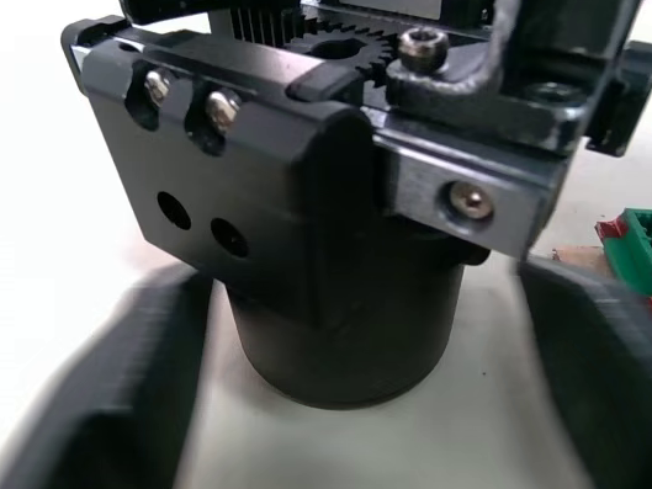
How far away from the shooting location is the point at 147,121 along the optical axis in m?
0.061

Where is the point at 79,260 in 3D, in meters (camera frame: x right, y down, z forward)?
(-0.064, 0.004, 0.126)

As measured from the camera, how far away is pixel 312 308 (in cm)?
6.0

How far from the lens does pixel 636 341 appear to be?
60mm

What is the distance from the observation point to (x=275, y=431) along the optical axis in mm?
93

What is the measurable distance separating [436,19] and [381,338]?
0.049 metres

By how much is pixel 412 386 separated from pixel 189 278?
0.160 ft

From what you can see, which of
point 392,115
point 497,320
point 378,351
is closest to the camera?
point 392,115

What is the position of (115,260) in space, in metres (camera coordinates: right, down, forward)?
(-0.054, 0.004, 0.125)

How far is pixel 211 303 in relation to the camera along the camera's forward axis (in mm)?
86

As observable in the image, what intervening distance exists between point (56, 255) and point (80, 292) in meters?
0.017

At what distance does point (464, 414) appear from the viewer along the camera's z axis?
0.093 meters

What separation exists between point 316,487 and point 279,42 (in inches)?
3.06

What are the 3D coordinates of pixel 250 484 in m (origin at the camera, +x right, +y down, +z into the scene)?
(-0.013, 0.043, 0.087)

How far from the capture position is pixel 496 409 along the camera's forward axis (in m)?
0.094

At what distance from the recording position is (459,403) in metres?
0.095

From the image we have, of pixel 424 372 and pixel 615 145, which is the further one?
pixel 424 372

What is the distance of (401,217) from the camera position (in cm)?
6.5

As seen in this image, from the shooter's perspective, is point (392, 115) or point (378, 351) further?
point (378, 351)

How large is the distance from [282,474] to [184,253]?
46 mm

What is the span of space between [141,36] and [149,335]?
0.143ft

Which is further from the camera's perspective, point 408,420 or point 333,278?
point 408,420

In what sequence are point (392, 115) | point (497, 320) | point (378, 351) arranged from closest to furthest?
point (392, 115) → point (378, 351) → point (497, 320)
